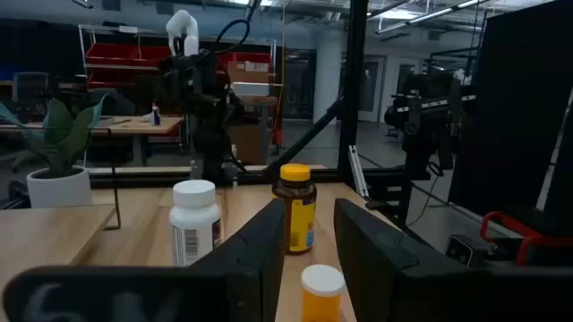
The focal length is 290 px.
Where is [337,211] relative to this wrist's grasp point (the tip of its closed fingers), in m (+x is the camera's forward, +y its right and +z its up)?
(-0.011, 0.007, 0.003)

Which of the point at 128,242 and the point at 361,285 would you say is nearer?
the point at 361,285

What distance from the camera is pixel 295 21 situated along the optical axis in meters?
4.57

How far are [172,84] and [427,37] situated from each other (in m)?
5.11

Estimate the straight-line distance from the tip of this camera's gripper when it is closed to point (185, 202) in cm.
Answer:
25.1

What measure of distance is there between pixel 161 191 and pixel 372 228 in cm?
70.7

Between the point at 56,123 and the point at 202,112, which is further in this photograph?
the point at 202,112

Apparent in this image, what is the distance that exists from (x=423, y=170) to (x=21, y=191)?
3.247ft

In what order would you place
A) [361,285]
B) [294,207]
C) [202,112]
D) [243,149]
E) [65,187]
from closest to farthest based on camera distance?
[361,285] < [294,207] < [65,187] < [202,112] < [243,149]

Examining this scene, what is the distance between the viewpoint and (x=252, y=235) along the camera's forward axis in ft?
0.24

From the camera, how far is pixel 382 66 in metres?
4.55

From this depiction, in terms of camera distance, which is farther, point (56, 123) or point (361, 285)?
point (56, 123)

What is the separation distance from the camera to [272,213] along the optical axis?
90 millimetres

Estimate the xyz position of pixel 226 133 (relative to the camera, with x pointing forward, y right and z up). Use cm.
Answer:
(73.1, -15.8, 7.6)

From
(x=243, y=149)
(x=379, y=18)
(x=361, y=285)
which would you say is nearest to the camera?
(x=361, y=285)

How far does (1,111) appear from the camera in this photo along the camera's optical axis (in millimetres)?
521

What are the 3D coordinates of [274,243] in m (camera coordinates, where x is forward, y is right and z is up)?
(0.073, -0.004, -0.020)

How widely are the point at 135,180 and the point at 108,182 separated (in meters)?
0.06

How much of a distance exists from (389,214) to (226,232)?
36.1 centimetres

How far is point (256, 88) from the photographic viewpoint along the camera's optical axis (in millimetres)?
2787

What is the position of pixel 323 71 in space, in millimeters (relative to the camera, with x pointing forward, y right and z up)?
(4762, 574, 1527)

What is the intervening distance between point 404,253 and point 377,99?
490.2 cm

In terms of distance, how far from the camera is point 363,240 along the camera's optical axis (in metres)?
0.08

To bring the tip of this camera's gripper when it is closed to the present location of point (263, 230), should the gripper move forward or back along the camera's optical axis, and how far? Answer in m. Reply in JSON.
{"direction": "back", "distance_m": 0.033}

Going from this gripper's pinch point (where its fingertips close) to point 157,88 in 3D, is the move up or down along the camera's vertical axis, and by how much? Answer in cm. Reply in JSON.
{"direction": "up", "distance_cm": 16.6}

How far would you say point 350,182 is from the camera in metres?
0.81

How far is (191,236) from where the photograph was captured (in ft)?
1.07
